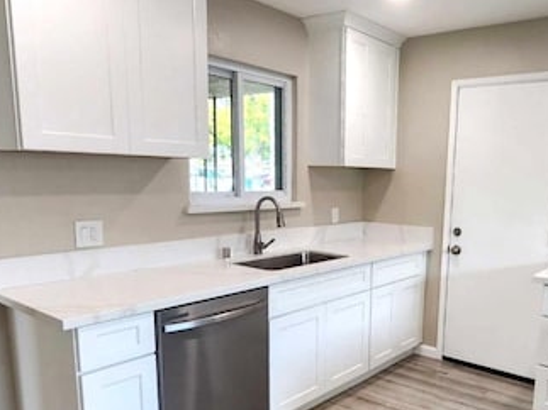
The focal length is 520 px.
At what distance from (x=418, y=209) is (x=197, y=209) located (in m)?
1.74

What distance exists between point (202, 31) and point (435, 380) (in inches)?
102

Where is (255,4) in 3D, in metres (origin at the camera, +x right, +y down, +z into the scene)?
(-0.08, -1.19, 3.37)

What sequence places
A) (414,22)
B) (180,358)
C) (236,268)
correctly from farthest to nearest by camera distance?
(414,22) > (236,268) > (180,358)

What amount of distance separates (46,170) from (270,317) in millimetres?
1203

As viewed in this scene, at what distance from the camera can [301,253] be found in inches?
137

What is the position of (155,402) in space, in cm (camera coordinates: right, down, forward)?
(-48, 83, 220)

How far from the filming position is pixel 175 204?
2.98 meters

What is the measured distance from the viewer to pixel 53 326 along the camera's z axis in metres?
2.08

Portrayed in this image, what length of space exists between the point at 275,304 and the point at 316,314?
1.18 ft

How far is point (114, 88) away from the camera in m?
2.43

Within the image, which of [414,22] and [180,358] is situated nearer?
[180,358]

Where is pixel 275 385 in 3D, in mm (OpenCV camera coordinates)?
(14, 966, 2700)

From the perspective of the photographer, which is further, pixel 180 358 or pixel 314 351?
pixel 314 351

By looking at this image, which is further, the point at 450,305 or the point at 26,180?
the point at 450,305

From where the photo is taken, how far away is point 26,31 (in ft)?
7.21

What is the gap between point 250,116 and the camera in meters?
3.52

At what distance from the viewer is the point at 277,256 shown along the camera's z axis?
336cm

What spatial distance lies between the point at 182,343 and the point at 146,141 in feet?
3.04

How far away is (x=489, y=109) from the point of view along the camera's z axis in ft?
11.4

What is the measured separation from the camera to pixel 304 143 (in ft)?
12.1

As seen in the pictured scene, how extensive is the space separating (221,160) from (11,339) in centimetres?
151

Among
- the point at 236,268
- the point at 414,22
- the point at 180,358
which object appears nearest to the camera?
the point at 180,358
